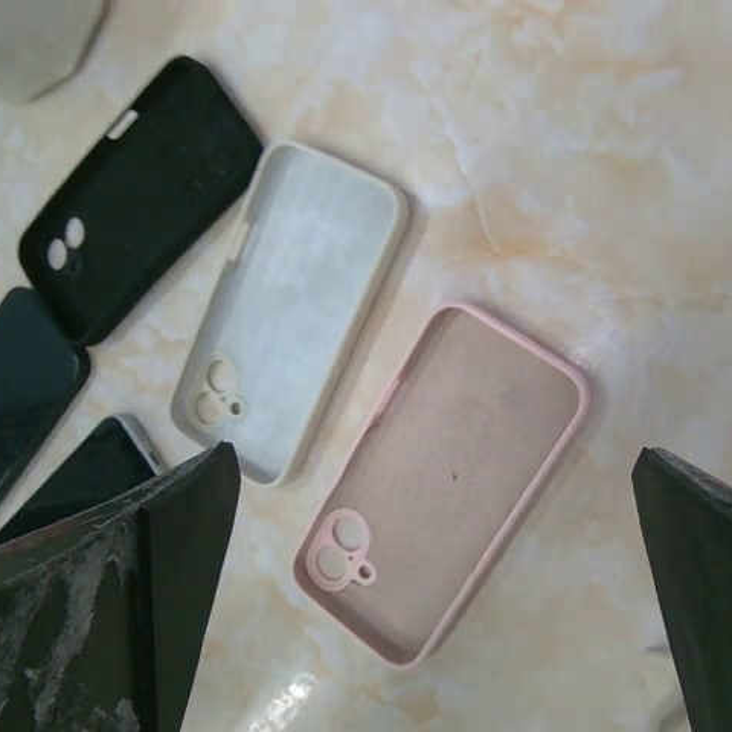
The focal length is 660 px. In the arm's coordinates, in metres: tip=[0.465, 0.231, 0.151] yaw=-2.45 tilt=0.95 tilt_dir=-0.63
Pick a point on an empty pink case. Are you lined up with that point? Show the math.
Empty pink case: pixel (449, 481)
Where the gripper would land if lowered straight down: (544, 433)
Error right in the picture ≈ -0.042 m
Error up in the picture ≈ -0.021 m
Picture right, in the arm's axes = (cos(yaw), sin(yaw)) = (cos(-2.45), sin(-2.45)) = (-0.770, -0.638)
Picture up, in the arm's axes = (-sin(yaw), cos(yaw)) = (0.638, -0.770)
Move = error right × picture right + error up × picture up = -0.042 × (-0.770, -0.638) + (-0.021) × (0.638, -0.770) = (0.019, 0.043) m
Target = tip + move = (0.465, 0.231) + (0.019, 0.043) = (0.484, 0.274) m
Distance to move = √(0.019² + 0.043²) = 0.047 m
Lined up (within 0.02 m)? 0.047 ≥ 0.02, so no
